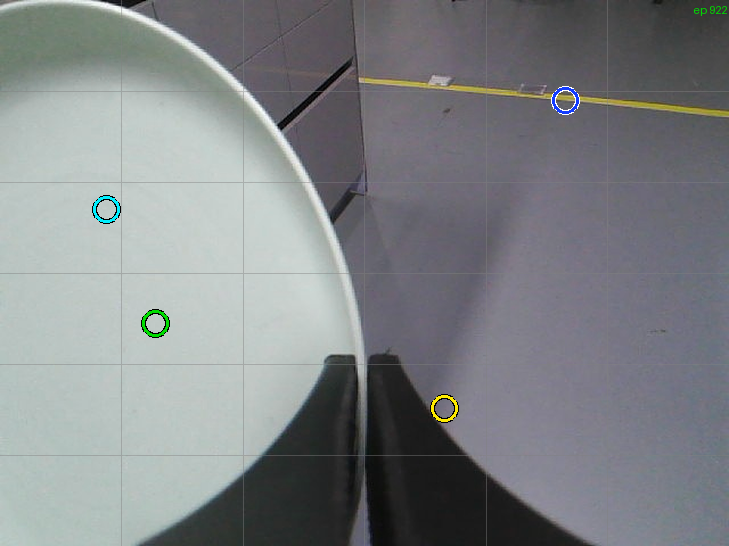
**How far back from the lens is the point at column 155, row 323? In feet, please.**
0.5

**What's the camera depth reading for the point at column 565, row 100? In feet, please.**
8.1

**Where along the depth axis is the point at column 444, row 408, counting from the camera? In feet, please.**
4.2

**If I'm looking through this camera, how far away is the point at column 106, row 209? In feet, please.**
0.5

